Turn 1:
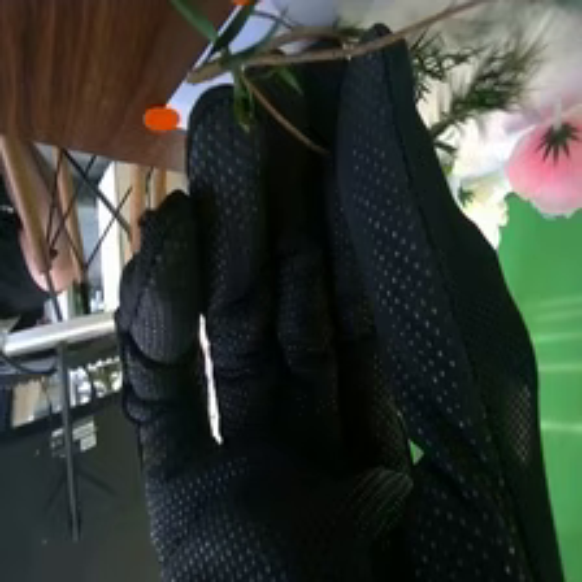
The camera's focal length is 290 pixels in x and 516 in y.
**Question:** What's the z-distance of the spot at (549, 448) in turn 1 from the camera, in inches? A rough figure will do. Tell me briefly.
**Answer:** About 42 inches.

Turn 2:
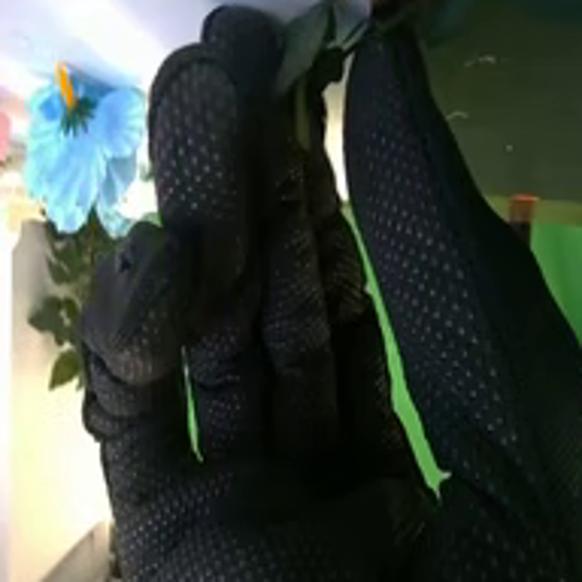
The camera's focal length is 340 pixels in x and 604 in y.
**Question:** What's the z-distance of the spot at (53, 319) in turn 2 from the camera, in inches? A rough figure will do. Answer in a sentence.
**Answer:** It's 105 inches away.

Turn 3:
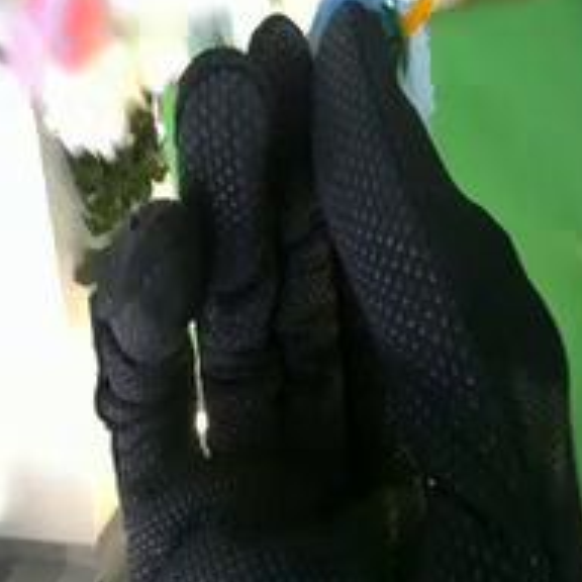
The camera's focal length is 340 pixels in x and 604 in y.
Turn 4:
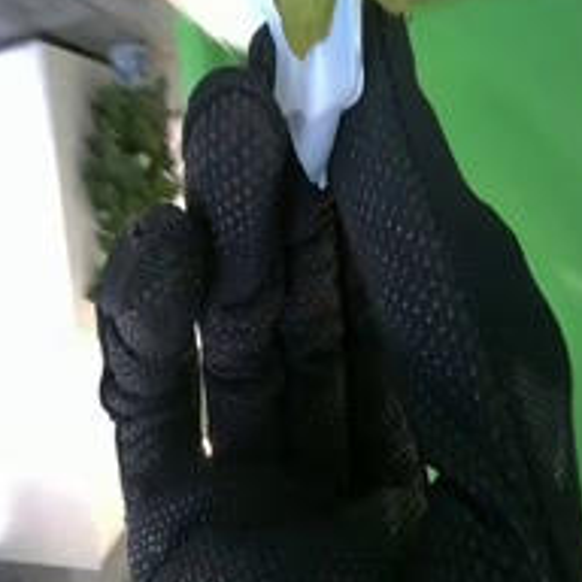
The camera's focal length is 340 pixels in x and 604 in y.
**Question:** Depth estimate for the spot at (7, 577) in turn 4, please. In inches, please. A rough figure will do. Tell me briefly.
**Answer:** Maybe 116 inches.

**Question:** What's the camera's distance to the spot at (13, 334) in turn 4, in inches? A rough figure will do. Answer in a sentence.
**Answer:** I'd say 102 inches.

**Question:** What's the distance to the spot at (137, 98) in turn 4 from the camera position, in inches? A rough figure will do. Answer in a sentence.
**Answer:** It's 108 inches away.

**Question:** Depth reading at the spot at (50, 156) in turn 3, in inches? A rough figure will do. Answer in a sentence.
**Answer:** That's 97 inches.

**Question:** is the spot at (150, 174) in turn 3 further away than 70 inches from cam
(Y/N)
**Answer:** Y

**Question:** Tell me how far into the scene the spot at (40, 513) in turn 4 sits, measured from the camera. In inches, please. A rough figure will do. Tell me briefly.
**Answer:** Roughly 107 inches from the viewpoint.

